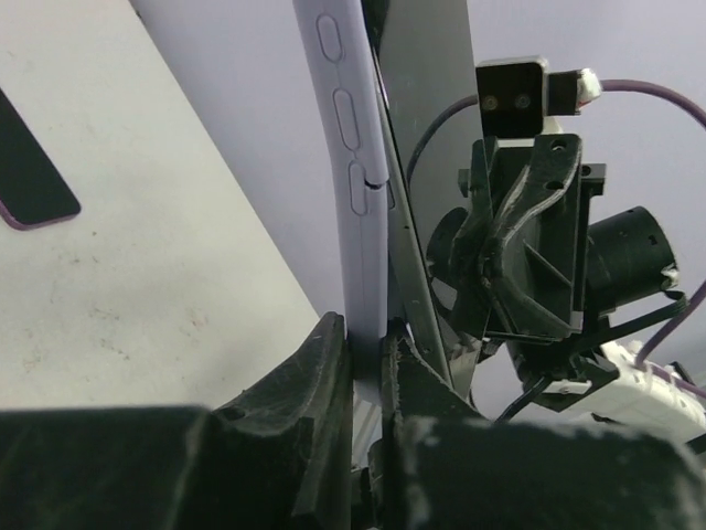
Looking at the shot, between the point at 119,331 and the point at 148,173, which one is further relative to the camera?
the point at 148,173

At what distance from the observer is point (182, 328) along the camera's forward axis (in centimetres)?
50.4

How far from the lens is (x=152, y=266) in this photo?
1.674 ft

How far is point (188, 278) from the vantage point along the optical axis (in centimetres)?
54.8

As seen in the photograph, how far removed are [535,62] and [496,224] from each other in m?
0.14

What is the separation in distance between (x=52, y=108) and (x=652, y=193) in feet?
2.56

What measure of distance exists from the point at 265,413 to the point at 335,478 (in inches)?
0.77

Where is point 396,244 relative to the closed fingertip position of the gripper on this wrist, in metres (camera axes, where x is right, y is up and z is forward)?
(0.009, 0.025, -0.003)

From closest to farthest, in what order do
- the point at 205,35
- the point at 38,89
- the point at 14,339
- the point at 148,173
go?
the point at 14,339 → the point at 38,89 → the point at 148,173 → the point at 205,35

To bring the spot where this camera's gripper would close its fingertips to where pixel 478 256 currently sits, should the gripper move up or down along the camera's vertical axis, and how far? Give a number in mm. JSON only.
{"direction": "up", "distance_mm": 22}

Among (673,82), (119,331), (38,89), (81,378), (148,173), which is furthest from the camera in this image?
(673,82)

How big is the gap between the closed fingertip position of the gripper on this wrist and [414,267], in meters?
0.02

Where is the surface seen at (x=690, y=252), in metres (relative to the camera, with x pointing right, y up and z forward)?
(0.521, 0.020, 0.699)

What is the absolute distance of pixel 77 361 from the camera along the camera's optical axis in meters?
0.39

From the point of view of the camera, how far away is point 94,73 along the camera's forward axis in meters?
0.58

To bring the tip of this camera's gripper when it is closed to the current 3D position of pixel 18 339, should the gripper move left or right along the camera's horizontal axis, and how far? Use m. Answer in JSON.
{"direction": "left", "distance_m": 0.247}

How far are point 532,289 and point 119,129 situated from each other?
21.11 inches

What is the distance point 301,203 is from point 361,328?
0.70m

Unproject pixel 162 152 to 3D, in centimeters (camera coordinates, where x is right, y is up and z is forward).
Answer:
(-24.1, 14.2, 62.4)

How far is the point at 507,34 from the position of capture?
679 mm

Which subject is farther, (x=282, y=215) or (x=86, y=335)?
(x=282, y=215)

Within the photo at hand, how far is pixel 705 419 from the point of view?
0.42 meters

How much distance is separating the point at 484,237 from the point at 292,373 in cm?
10.6

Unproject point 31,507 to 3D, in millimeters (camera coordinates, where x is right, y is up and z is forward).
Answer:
(-21, -16, 31)

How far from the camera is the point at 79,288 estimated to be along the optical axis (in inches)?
16.64

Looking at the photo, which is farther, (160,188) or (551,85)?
(160,188)

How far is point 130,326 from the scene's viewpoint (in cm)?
45.0
